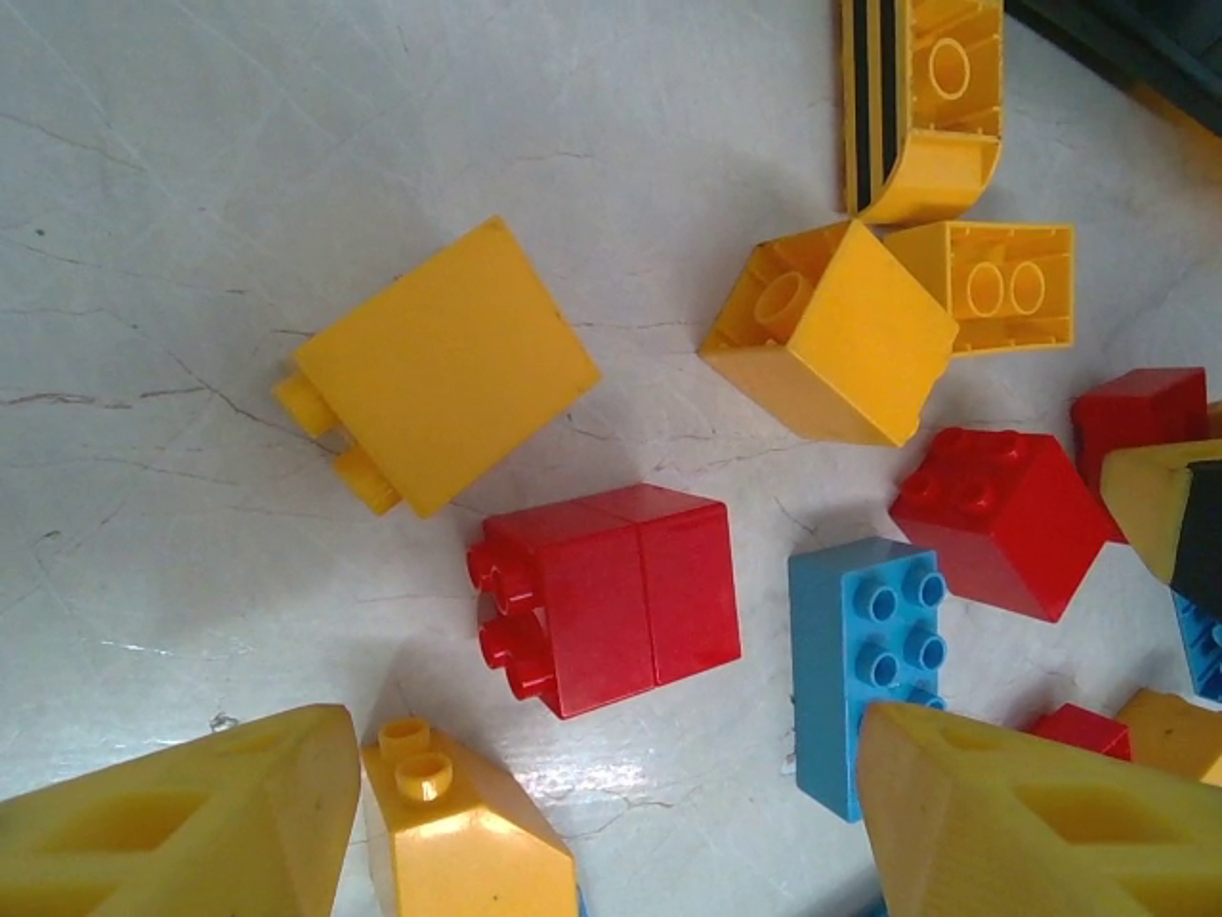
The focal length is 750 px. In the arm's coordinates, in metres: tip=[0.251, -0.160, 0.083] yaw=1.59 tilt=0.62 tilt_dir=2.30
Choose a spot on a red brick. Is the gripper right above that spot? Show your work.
Red brick: pixel (611, 595)
Spot straight below the gripper: (447, 619)
Offset right in the picture ≈ 0.020 m
Offset up in the picture ≈ 0.010 m
Picture right, in the arm's axes = (cos(yaw), sin(yaw)) = (cos(1.59), sin(1.59)) = (-0.019, 1.000)
Picture up, in the arm's axes = (-sin(yaw), cos(yaw)) = (-1.000, -0.019)
Move = offset right × picture right + offset up × picture up = 0.020 × (-0.019, 1.000) + 0.010 × (-1.000, -0.019) = (-0.010, 0.020) m
Goal = tip + move = (0.251, -0.160) + (-0.010, 0.020) = (0.241, -0.140) m
Length of the move = √((-0.010)² + 0.020²) = 0.022 m
Lined up (within 0.02 m)? 0.022 ≥ 0.02, so no
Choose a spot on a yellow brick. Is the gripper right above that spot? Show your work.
Yellow brick: pixel (459, 841)
Spot straight below the gripper: (447, 619)
Offset right in the picture ≈ -0.009 m
Offset up in the picture ≈ -0.029 m
Picture right, in the arm's axes = (cos(yaw), sin(yaw)) = (cos(1.59), sin(1.59)) = (-0.019, 1.000)
Picture up, in the arm's axes = (-sin(yaw), cos(yaw)) = (-1.000, -0.019)
Move = offset right × picture right + offset up × picture up = -0.009 × (-0.019, 1.000) + (-0.029) × (-1.000, -0.019) = (0.029, -0.008) m
Goal = tip + move = (0.251, -0.160) + (0.029, -0.008) = (0.280, -0.168) m
Length of the move = √(0.029² + (-0.008)²) = 0.030 m
Lined up (within 0.02 m)? 0.030 ≥ 0.02, so no
